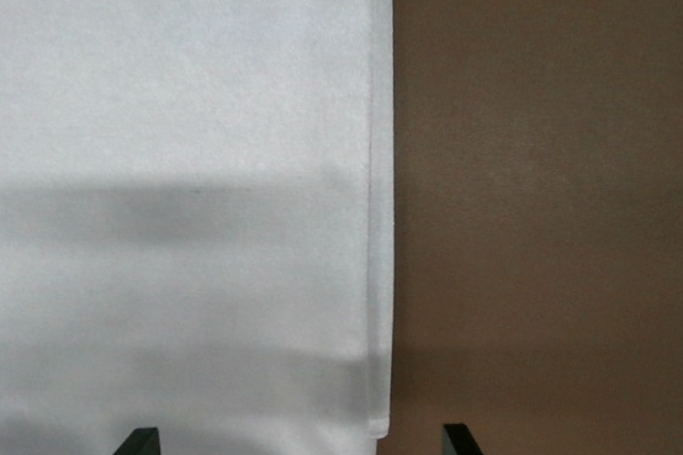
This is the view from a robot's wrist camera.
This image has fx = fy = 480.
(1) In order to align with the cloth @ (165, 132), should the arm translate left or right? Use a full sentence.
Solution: To reach the cloth, the hand has to go left.
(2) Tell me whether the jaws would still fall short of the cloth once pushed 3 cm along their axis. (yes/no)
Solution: yes
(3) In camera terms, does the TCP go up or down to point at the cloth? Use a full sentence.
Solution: Per the wrist feed, pointing the jaws at the cloth needs a move up.
